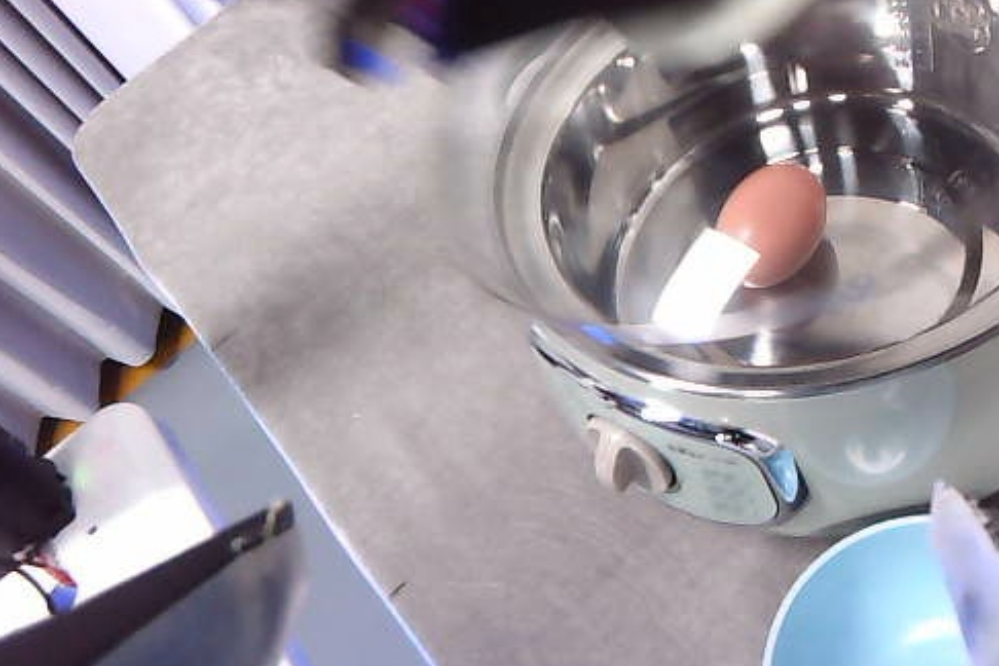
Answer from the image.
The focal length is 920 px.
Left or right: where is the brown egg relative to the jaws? right
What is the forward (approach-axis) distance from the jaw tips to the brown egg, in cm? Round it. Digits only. 26
